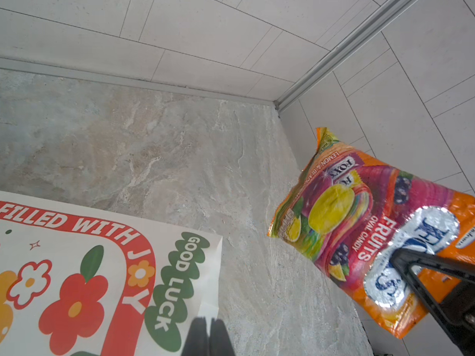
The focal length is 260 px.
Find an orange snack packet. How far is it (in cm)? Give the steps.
Position in the image: (358, 209)
Edge pixels: (354, 299), (415, 176)
Size in pixels = √((415 - 354)² + (299 - 176)²) = 137 px
Real size ≈ 12.5 cm
Depth = focal length · real size / size in pixels = 260 · 12.5 / 137 = 23.7 cm
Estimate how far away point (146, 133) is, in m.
0.518
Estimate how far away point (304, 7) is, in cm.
54.6
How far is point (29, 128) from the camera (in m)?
0.406
